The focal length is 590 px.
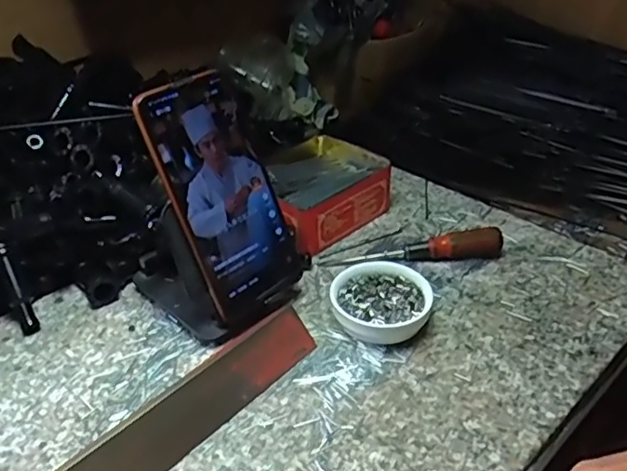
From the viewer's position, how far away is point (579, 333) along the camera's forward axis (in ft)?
1.42

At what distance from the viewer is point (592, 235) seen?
56.9cm

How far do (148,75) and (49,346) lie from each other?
1.378 feet

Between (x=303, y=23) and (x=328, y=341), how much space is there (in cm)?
51.3

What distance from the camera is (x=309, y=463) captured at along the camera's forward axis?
348 millimetres

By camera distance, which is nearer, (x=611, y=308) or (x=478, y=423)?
(x=478, y=423)

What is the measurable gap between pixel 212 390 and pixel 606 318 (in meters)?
0.29

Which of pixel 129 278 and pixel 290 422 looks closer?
pixel 290 422

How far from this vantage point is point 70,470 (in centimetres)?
31.8

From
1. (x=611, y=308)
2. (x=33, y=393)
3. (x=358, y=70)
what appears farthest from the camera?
(x=358, y=70)

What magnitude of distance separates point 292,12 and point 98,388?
0.59 m

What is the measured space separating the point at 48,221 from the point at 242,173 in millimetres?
160

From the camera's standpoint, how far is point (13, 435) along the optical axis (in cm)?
36.9

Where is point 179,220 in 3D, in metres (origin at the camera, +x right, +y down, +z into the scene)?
(-0.091, -0.010, 0.401)

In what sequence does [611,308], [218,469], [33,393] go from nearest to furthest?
1. [218,469]
2. [33,393]
3. [611,308]

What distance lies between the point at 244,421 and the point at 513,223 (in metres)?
0.32

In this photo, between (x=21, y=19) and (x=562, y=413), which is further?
(x=21, y=19)

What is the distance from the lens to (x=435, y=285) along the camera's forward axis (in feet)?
1.60

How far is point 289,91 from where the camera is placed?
2.725 feet

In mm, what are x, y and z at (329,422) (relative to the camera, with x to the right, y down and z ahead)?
(10, 117, 371)

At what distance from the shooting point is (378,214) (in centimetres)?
57.1

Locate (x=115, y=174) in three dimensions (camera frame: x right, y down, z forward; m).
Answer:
(-0.168, -0.052, 0.504)

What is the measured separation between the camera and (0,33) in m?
0.62
